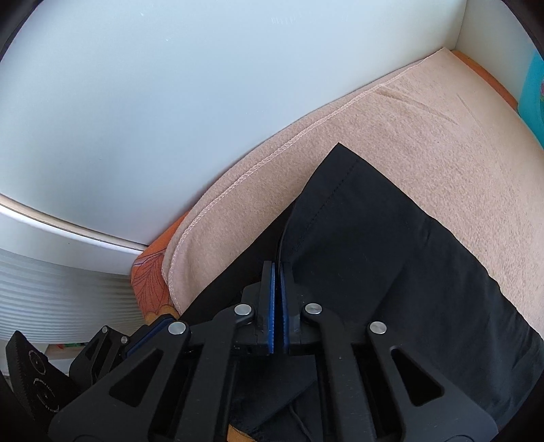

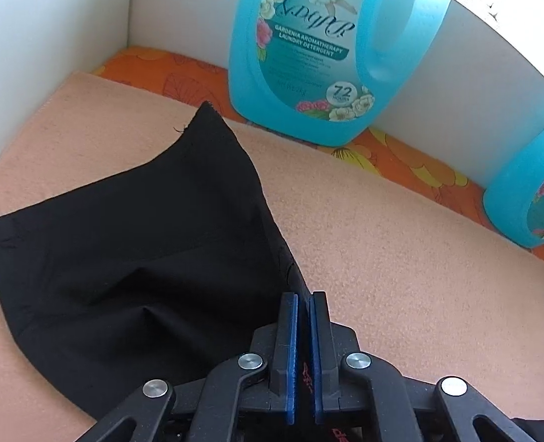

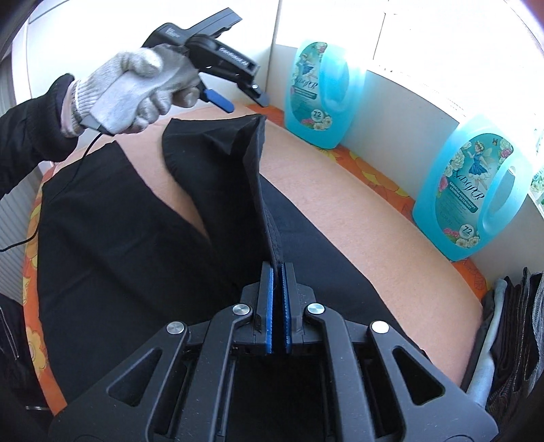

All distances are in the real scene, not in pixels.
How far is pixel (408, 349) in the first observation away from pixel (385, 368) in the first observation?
approximately 1.2 cm
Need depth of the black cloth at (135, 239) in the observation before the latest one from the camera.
approximately 18.0 cm
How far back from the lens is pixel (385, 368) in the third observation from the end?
approximately 4.2 cm
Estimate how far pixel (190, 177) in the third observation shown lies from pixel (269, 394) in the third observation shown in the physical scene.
approximately 25.9 cm
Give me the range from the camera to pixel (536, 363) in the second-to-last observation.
approximately 22.4 cm
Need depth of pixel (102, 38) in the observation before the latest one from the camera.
approximately 25.6 cm
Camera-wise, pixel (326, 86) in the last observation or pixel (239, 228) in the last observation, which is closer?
pixel (239, 228) in the last observation
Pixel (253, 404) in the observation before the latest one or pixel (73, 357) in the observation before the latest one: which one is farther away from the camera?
pixel (73, 357) in the observation before the latest one
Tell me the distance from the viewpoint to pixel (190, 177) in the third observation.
approximately 26.1 cm
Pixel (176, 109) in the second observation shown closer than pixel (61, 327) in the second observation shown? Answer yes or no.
no
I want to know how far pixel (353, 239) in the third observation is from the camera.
approximately 25.2 cm
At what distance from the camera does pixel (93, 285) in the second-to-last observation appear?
approximately 15.5 cm
